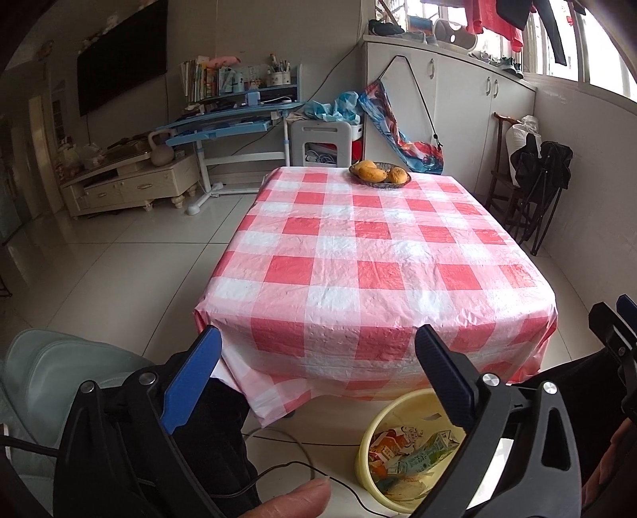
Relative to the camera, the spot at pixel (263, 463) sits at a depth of 0.412 m.
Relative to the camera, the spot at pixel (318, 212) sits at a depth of 0.430 m.
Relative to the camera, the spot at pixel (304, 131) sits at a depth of 1.232 m.
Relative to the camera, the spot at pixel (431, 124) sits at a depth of 1.142 m.
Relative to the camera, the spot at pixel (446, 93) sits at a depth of 1.014 m.
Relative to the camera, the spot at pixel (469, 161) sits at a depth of 1.248 m.
